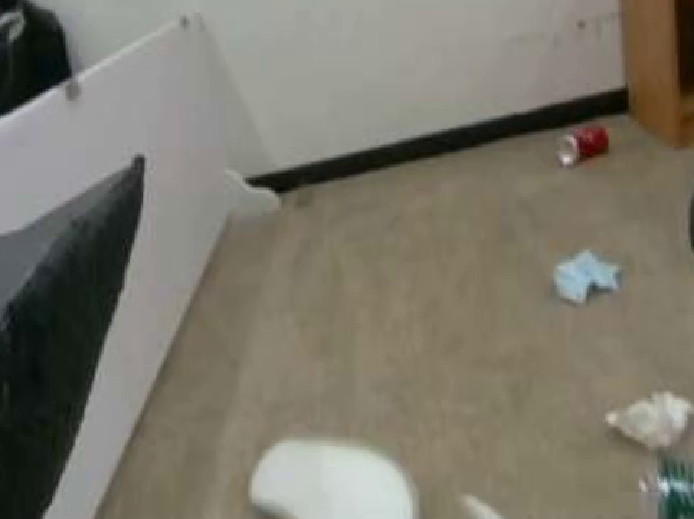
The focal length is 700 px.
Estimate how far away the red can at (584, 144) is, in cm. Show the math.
Real size ~ 12.1 cm
Endpoints: (557, 155), (608, 135)
Size in the image = sqrt((608 - 557)**2 + (155 - 135)**2) = 55 px
Distance = focal length * real size / size in the image = 700 * 12.1 / 55 = 154.0 cm
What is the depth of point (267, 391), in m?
1.108
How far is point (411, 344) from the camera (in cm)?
112.9
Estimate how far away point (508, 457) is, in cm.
86.5
